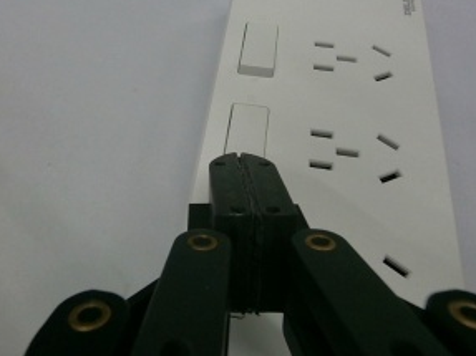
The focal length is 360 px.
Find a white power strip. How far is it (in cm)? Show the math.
Pixel: (322, 106)
Edge pixels: (210, 109), (443, 153)
Apparent size = sqrt((443 - 210)^2 + (153 - 109)^2) = 237 px
True size ≈ 8.3 cm
Distance from the camera = focal length * true size / apparent size = 360 * 8.3 / 237 = 12.6 cm
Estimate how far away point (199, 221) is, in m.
0.087
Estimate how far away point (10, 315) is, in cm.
12.4
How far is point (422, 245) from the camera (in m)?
0.110
